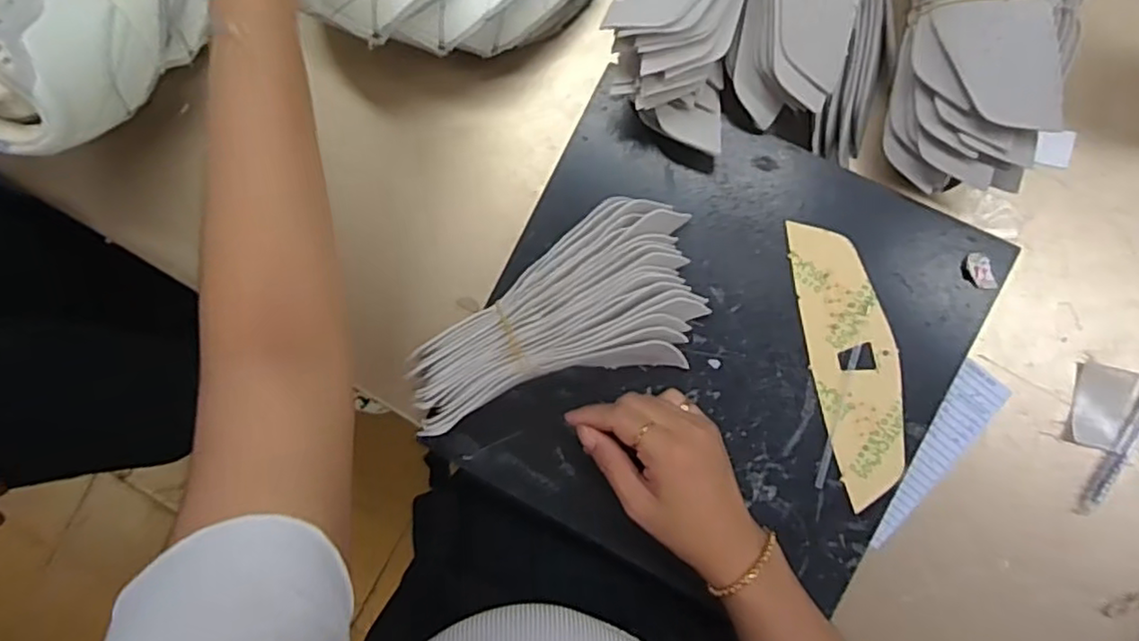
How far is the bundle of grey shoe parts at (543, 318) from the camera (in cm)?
43.5
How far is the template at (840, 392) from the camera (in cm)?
43.6
